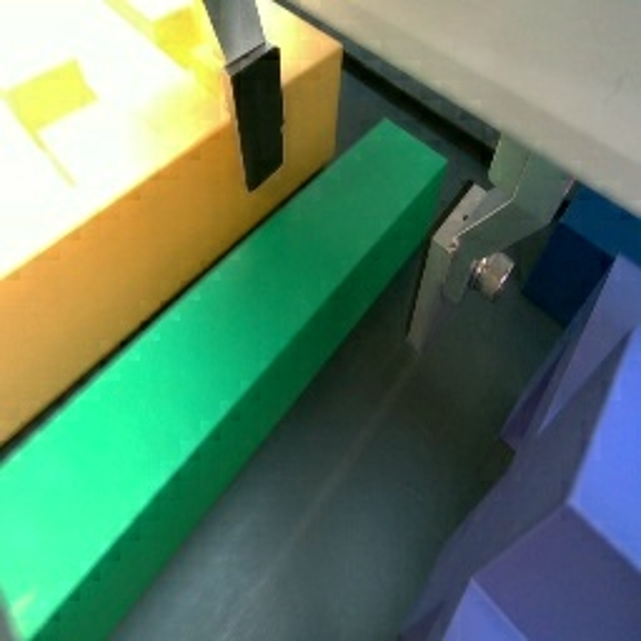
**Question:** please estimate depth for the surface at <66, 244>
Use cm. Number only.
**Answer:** 13.0

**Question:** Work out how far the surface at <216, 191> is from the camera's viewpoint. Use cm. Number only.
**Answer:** 17.2

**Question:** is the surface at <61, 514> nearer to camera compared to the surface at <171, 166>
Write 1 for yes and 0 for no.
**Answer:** 1

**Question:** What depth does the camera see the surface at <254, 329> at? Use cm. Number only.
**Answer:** 13.5

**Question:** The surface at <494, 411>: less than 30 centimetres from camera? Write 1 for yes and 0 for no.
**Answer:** 1

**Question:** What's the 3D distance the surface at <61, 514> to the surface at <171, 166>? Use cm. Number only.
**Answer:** 9.5

